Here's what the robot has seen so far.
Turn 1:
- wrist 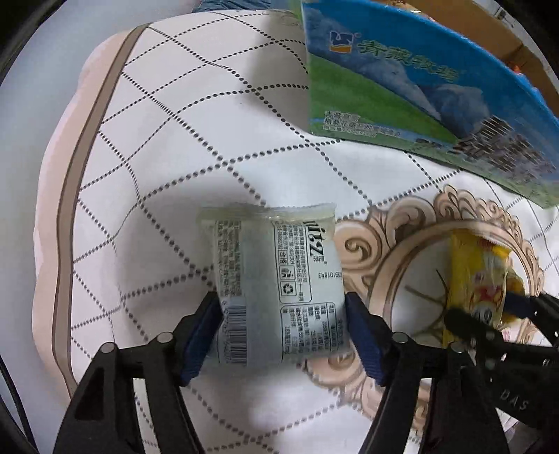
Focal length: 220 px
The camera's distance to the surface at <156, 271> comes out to 11.0 cm.
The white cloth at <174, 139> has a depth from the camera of 12.1 cm.
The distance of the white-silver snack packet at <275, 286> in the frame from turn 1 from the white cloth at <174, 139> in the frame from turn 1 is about 11.3 cm.
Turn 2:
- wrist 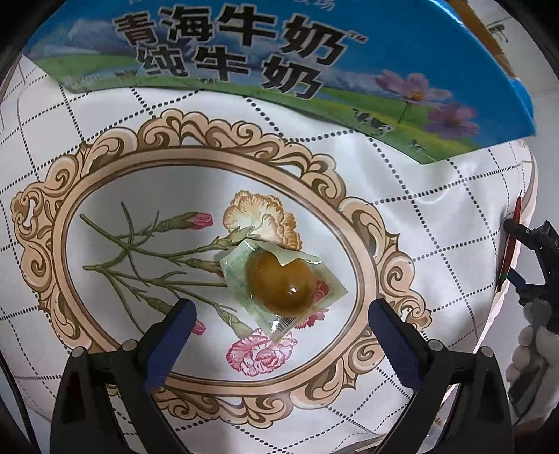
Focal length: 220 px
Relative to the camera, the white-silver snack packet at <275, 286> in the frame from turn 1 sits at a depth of 10.3 cm.
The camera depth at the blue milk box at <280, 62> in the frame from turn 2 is 8.1 cm.
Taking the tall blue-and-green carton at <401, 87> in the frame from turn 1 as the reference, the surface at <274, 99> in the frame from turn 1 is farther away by 4.7 cm.
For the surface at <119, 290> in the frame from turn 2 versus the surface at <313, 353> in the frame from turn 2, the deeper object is the surface at <313, 353> in the frame from turn 2.
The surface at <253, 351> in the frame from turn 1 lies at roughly 9.5 cm from the camera.
